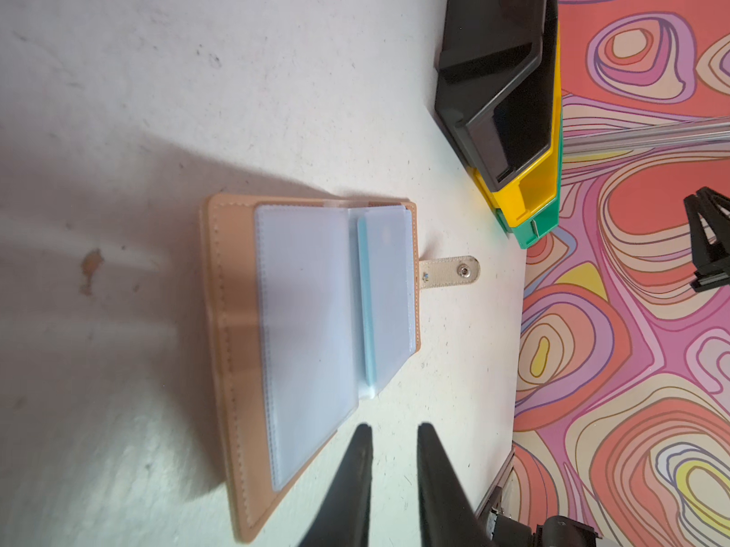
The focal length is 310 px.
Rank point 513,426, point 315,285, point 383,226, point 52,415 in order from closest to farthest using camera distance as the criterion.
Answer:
point 52,415, point 315,285, point 383,226, point 513,426

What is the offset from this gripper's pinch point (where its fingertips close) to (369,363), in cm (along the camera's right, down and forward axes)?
(-0.6, -0.5, 6.9)

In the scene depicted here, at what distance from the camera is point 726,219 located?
0.312 metres

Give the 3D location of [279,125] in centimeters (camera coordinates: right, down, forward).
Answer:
(-3.2, -5.3, 12.0)

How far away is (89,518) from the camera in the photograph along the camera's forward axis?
0.086 m

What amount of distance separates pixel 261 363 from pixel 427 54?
230 mm

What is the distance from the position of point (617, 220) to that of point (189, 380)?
897mm

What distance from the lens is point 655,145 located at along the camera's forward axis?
653 millimetres

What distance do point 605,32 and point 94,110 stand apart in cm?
74.2

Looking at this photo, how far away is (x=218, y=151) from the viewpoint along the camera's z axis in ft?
0.336

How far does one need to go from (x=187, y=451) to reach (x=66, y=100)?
0.095 m

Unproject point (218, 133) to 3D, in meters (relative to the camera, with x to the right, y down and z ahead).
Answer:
(-0.046, -0.042, 0.102)

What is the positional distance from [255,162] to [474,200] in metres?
0.288

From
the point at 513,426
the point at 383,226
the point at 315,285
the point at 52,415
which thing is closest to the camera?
the point at 52,415

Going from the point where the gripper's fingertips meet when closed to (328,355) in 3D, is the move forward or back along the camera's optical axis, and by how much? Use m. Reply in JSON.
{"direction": "forward", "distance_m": 0.040}

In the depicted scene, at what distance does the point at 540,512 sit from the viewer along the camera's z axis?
66.8 centimetres

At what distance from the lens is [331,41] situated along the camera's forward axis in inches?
5.50

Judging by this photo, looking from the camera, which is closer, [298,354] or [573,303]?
[298,354]

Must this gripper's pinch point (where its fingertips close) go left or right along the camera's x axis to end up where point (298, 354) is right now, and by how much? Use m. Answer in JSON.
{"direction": "left", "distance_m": 0.033}

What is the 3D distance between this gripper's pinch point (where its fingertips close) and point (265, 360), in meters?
0.048

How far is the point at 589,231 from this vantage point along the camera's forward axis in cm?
71.0

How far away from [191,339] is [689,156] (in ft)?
3.255

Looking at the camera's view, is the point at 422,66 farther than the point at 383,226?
Yes

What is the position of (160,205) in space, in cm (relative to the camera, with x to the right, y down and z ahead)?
(-5.7, -1.8, 9.2)

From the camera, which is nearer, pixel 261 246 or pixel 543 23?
pixel 261 246

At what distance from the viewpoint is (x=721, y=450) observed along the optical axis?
1.695 feet

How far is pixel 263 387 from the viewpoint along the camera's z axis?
10.5 cm
